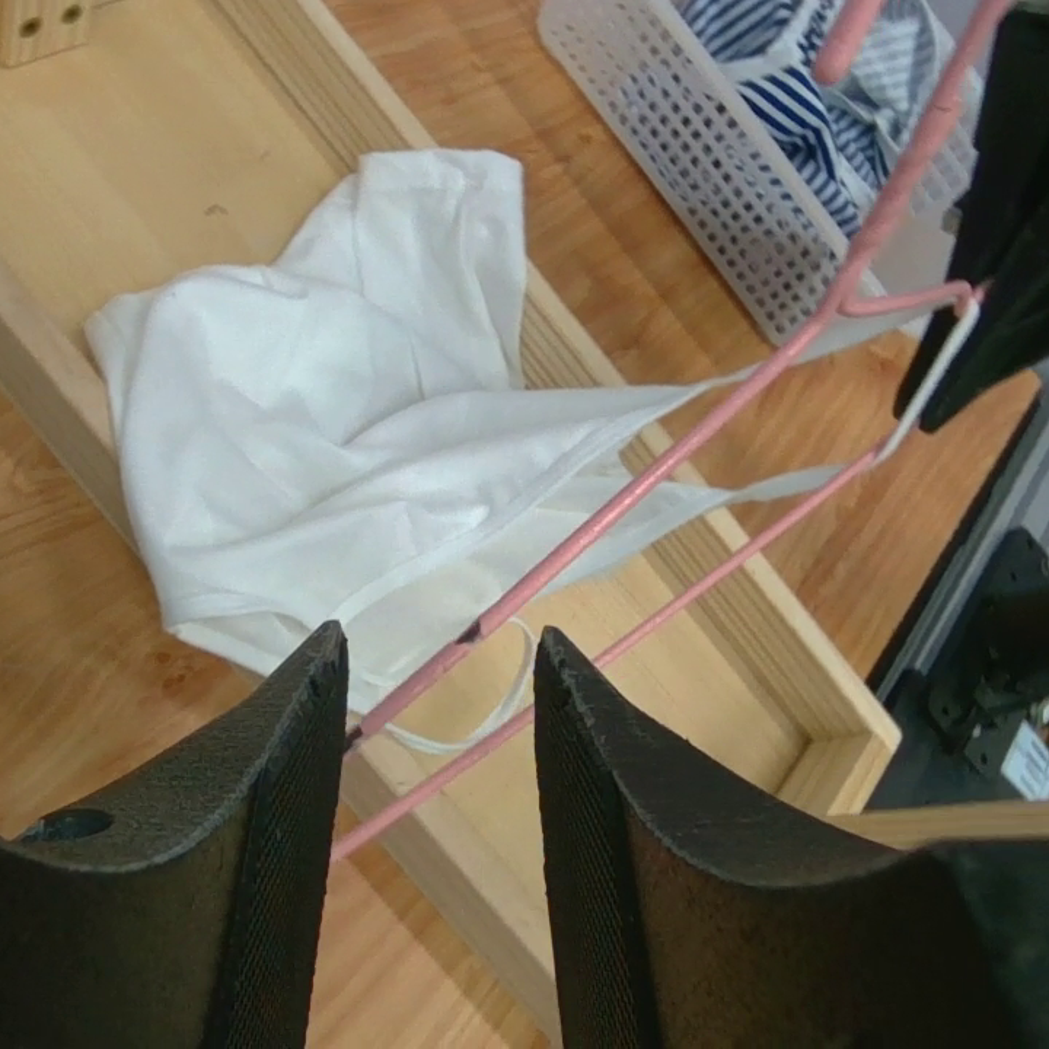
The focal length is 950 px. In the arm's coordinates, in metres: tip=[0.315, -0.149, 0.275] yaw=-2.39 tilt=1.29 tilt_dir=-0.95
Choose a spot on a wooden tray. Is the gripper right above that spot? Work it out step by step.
Wooden tray: at (123, 162)
Going straight down, the gripper lands at: (166, 808)
Error right in the image ≈ -0.057 m
Error up in the image ≈ 0.293 m
Image right, in the arm's axes = (cos(yaw), sin(yaw)) = (cos(-2.39), sin(-2.39)) = (-0.731, -0.683)
Image up, in the arm's axes = (-sin(yaw), cos(yaw)) = (0.683, -0.731)
Move = error right × image right + error up × image up = -0.057 × (-0.731, -0.683) + 0.293 × (0.683, -0.731) = (0.242, -0.175) m
Target = tip + move = (0.315, -0.149) + (0.242, -0.175) = (0.557, -0.324) m
Length of the move = √(0.242² + (-0.175)²) = 0.299 m
Lined up (within 0.02 m)? 0.299 ≥ 0.02, so no
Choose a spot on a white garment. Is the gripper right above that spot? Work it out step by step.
White garment: at (356, 478)
Going straight down, the gripper lands at: (166, 808)
Error right in the image ≈ 0.057 m
Error up in the image ≈ 0.137 m
Image right, in the arm's axes = (cos(yaw), sin(yaw)) = (cos(-2.39), sin(-2.39)) = (-0.731, -0.683)
Image up, in the arm's axes = (-sin(yaw), cos(yaw)) = (0.683, -0.731)
Move = error right × image right + error up × image up = 0.057 × (-0.731, -0.683) + 0.137 × (0.683, -0.731) = (0.052, -0.139) m
Target = tip + move = (0.315, -0.149) + (0.052, -0.139) = (0.367, -0.288) m
Length of the move = √(0.052² + (-0.139)²) = 0.148 m
Lined up (within 0.02 m)? 0.148 ≥ 0.02, so no
